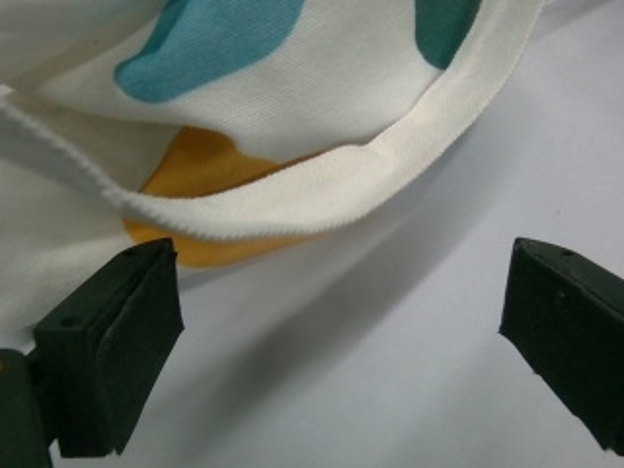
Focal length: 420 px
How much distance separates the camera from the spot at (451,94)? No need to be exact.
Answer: 14 cm
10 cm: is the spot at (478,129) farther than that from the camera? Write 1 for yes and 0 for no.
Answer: 1
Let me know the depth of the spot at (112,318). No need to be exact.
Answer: 7 cm
